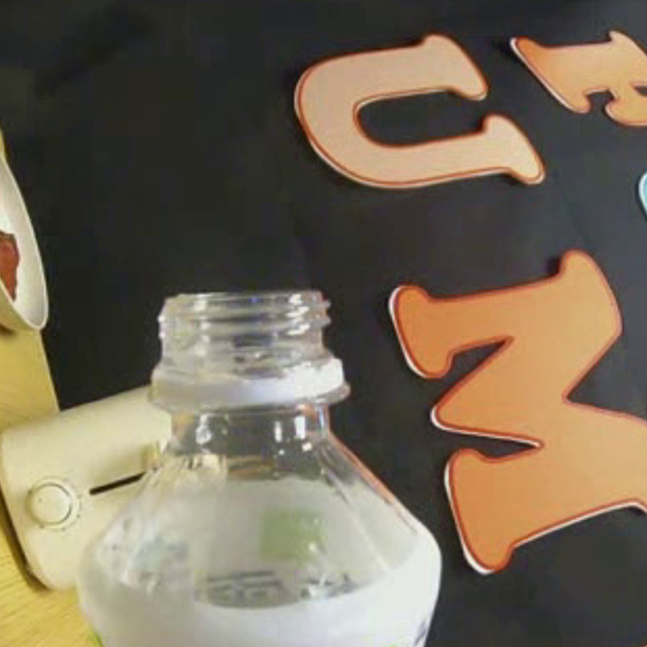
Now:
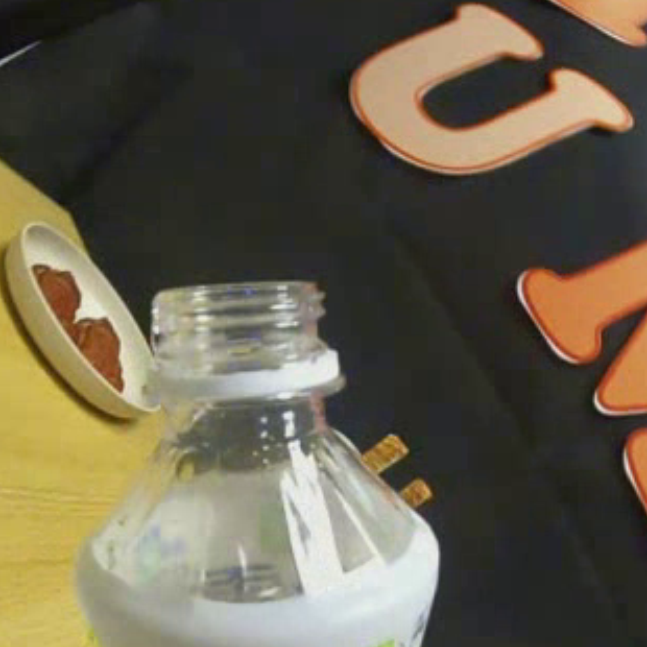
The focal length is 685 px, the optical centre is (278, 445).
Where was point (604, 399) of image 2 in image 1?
[440, 415]
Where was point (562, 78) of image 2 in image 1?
[494, 123]
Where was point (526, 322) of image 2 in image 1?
[389, 331]
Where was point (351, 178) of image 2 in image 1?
[270, 164]
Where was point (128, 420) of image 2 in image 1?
[14, 331]
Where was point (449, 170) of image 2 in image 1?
[362, 179]
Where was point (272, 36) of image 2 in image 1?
[246, 19]
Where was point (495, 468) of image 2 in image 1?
hidden
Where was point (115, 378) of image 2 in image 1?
[12, 289]
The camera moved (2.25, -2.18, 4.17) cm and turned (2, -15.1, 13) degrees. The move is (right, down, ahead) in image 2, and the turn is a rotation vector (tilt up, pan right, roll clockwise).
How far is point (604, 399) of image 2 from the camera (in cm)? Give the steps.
Same point in image 1: (440, 415)
Lens distortion: too large to triangulate
Depth ~ 58.3 cm
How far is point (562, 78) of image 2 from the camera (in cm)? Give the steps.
Same point in image 1: (494, 123)
Lens distortion: too large to triangulate
Depth ~ 65.9 cm
